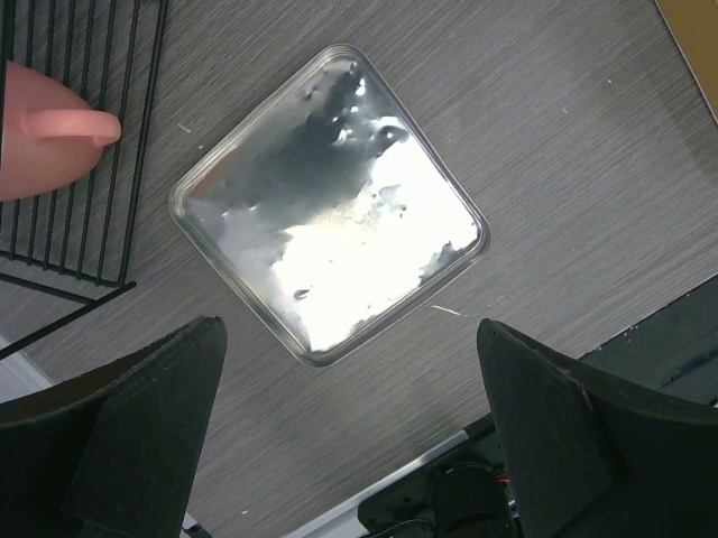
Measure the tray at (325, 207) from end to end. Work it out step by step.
True span: about 19.1 cm
Endpoints: (250, 114), (408, 311)
Span in the image = sqrt((408 - 250)^2 + (311 - 114)^2) = 253 px
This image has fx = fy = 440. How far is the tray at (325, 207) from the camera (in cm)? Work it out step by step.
Depth = focal length * true span / span in the image = 440 * 19.1 / 253 = 33.2 cm
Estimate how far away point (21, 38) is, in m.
0.307
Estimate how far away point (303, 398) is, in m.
0.379
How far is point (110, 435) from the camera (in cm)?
8.0
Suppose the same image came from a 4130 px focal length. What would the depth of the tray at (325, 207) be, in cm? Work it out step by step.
Depth = focal length * true span / span in the image = 4130 * 19.1 / 253 = 311.8 cm
